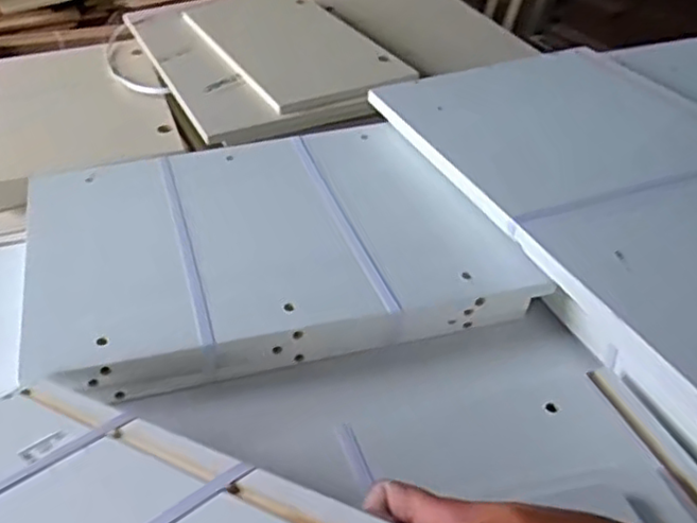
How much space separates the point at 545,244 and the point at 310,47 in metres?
1.289

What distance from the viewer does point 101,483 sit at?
0.464 meters

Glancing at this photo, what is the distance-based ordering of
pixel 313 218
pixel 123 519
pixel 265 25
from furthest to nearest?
pixel 265 25 > pixel 313 218 > pixel 123 519

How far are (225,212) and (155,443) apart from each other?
441 millimetres

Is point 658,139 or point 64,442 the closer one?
point 64,442

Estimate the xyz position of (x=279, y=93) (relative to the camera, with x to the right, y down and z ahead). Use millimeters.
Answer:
(-201, -459, 1948)

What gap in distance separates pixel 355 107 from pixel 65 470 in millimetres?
939

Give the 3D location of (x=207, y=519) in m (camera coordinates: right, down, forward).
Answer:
(-0.080, 0.144, 0.377)

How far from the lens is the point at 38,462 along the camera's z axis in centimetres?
45.7

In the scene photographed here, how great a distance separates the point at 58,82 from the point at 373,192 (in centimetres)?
105.6

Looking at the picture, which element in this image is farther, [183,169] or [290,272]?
[183,169]

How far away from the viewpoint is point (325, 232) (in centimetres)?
82.4

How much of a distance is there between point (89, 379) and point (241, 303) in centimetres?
17.0

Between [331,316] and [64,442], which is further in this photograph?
[331,316]

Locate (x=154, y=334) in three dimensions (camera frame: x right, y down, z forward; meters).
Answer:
(-0.193, 0.072, 0.666)

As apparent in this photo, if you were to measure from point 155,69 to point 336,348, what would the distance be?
42.51 inches

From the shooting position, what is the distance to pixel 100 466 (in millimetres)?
465

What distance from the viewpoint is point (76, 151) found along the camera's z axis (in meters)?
1.340

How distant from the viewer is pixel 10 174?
50.29 inches

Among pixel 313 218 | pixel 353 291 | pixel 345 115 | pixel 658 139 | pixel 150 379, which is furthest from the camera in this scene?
pixel 345 115

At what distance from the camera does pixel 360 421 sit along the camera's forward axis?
0.797m

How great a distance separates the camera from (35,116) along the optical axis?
4.776ft

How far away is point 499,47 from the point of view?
1.960 meters
